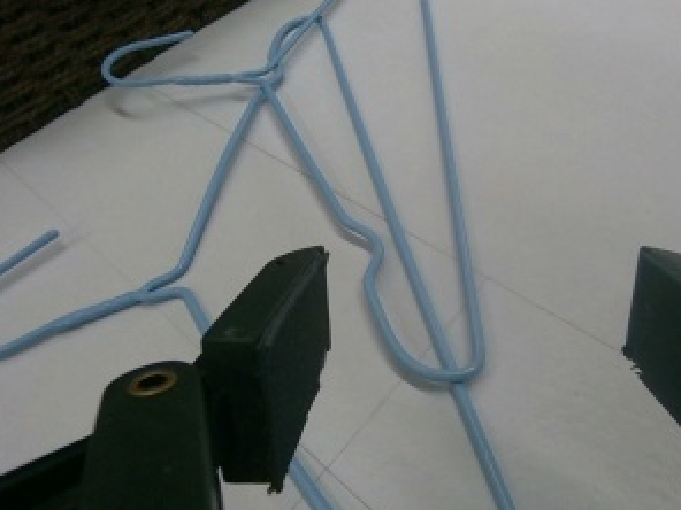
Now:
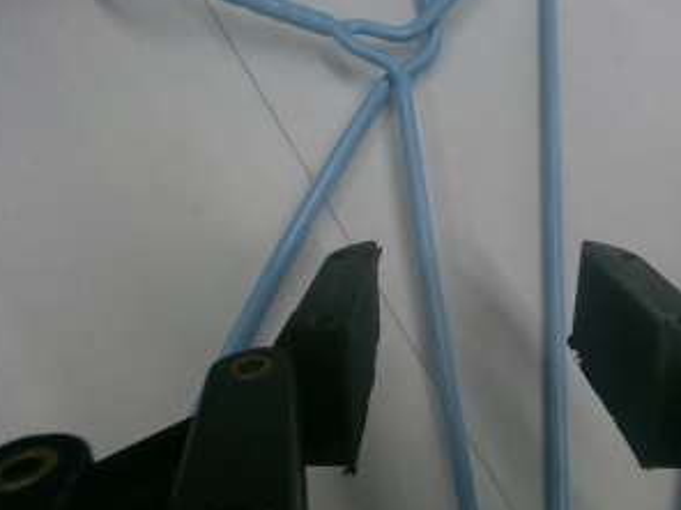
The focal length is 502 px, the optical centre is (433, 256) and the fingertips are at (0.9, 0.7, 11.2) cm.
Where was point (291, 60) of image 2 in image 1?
[216, 101]
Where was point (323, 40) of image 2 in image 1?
[229, 88]
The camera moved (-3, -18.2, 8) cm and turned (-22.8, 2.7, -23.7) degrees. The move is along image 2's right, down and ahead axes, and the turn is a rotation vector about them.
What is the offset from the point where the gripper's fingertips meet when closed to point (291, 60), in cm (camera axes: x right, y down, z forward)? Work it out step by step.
Same point in image 1: (216, 101)
Lens distortion: small
With the camera's turn undone = (216, 101) rotated by (22.8, -2.7, 23.7) degrees = (276, -283)
Parallax in y = -283 − 60 = -343 px
Pixels from centre = -283 − 256 = -539 px
Depth = (focal length × move down − pixels from centre × move ahead) / parallax = (502 × (-18.2) − (-539) × 8) / (-343) = (-9136.4 − (-4312)) / (-343) = -4824.4 / (-343) = 14.1 cm
Right of the camera = (x − centre x) × depth / focal length = (291 − 433) × 14.1 / 502 = -4.0 cm
Down from the camera = (y − centre y) × depth / focal length = (60 − 256) × 14.1 / 502 = -5.5 cm
From the fingertips = (right, down, depth) − fingertips = (-4.0, -5.5, 14.1) − (0.9, 0.7, 11.2) = (-4.9, -6.2, 2.9) cm
Between the fingers? no
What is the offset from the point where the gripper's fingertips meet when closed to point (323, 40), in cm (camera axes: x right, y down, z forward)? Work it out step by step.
Same point in image 1: (229, 88)
Lens distortion: small
With the camera's turn undone = (229, 88) rotated by (22.8, -2.7, 23.7) degrees = (297, -295)
Parallax in y = -295 − 40 = -335 px
Pixels from centre = -295 − 256 = -551 px
Depth = (focal length × move down − pixels from centre × move ahead) / parallax = (502 × (-18.2) − (-551) × 8) / (-335) = (-9136.4 − (-4408)) / (-335) = -4728.4 / (-335) = 14.1 cm
Right of the camera = (x − centre x) × depth / focal length = (323 − 433) × 14.1 / 502 = -3.1 cm
Down from the camera = (y − centre y) × depth / focal length = (40 − 256) × 14.1 / 502 = -6.1 cm
From the fingertips = (right, down, depth) − fingertips = (-3.1, -6.1, 14.1) − (0.9, 0.7, 11.2) = (-4.0, -6.8, 2.9) cm
Between the fingers? no
